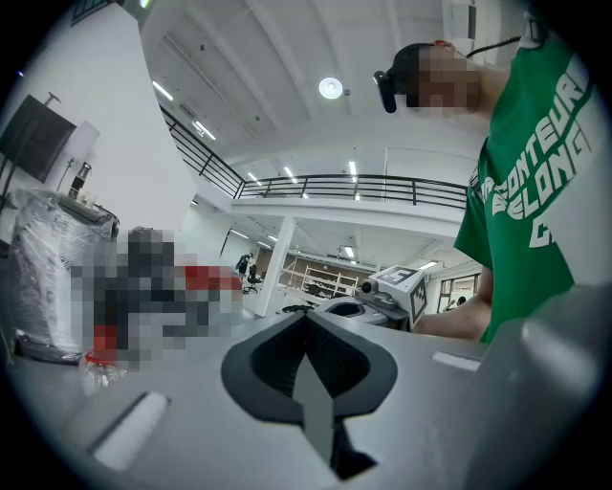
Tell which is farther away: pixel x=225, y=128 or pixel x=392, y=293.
Pixel x=225, y=128
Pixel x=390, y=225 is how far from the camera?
2.36 m
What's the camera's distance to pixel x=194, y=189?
2.09 m
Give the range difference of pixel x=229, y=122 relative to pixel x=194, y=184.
2.60 m
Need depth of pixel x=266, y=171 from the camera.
7.14 m
